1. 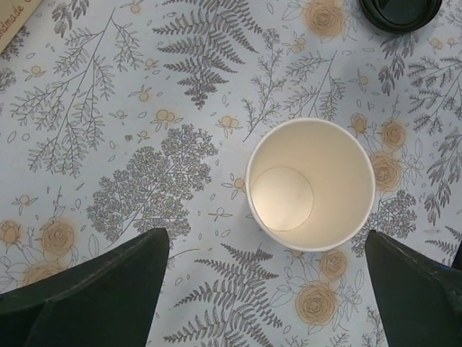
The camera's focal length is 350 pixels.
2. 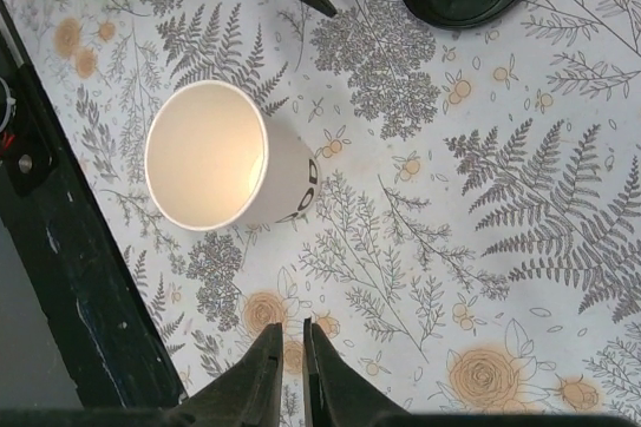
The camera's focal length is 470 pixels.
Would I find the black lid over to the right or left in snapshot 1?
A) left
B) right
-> B
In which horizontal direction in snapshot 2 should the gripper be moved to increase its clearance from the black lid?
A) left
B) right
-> A
